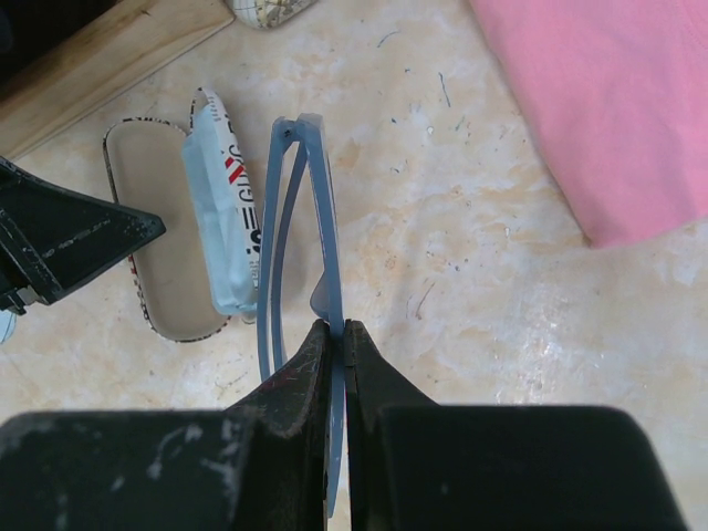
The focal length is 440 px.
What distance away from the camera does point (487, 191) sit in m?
0.282

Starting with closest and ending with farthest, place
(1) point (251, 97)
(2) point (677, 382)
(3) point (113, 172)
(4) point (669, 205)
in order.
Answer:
(4) point (669, 205) → (2) point (677, 382) → (3) point (113, 172) → (1) point (251, 97)

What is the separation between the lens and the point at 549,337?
10.71 inches

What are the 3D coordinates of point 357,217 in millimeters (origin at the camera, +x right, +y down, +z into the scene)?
(3, -36, 300)

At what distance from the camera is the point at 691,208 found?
9.34 inches

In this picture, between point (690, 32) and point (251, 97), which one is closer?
point (690, 32)

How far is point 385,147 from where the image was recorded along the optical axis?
0.297 metres

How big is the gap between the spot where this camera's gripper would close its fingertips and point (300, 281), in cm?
16.4

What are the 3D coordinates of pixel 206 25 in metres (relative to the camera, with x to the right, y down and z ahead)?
(-0.108, -0.178, 0.315)

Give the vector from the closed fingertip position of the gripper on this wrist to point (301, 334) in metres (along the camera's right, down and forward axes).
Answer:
(-0.033, 0.026, 0.159)

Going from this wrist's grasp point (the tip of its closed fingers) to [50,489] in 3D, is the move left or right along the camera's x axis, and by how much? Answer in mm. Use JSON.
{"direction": "left", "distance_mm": 17}

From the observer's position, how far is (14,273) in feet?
0.729

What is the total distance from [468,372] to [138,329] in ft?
0.820

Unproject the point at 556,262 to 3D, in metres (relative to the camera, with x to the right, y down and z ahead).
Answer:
(0.128, -0.004, 0.272)

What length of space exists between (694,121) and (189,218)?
32.6cm

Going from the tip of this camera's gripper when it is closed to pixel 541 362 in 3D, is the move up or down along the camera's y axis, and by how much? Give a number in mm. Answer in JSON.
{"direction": "down", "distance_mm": 39}

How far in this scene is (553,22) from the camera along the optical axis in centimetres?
24.3

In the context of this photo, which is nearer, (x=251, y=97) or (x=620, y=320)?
(x=620, y=320)

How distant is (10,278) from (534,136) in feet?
1.018

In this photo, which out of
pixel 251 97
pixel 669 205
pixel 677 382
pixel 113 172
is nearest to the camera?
pixel 669 205

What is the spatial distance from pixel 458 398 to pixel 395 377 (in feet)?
0.683

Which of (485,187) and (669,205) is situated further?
(485,187)

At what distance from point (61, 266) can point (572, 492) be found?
274 millimetres

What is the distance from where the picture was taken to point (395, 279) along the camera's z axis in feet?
0.964

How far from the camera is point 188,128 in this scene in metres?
0.331

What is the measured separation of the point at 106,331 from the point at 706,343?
41.5 cm

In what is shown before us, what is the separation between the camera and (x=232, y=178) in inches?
10.70
